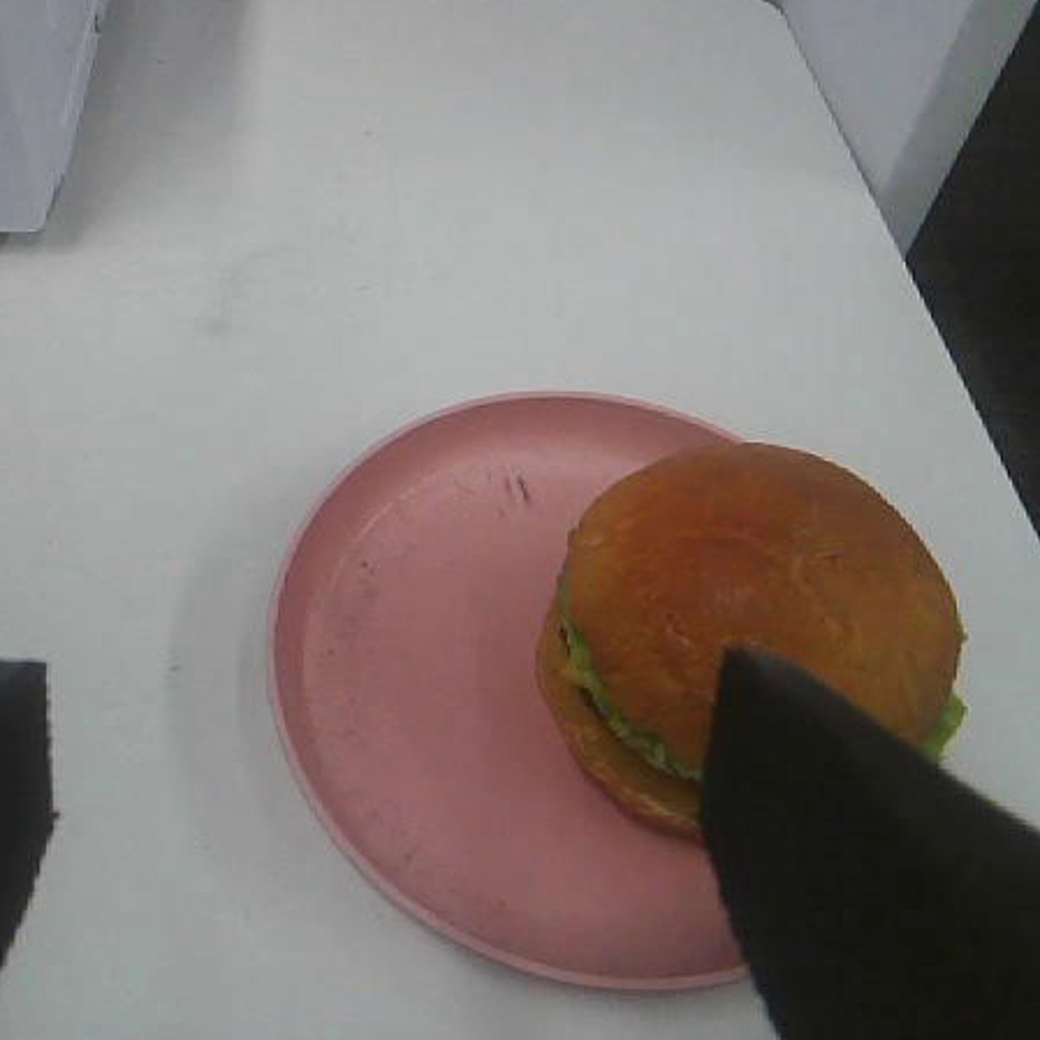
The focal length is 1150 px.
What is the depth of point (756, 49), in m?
0.659
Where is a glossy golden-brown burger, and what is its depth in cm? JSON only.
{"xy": [751, 626], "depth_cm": 30.1}
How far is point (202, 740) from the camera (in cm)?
37.8
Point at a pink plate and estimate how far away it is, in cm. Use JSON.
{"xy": [415, 719], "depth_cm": 38.0}
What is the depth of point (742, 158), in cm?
59.4
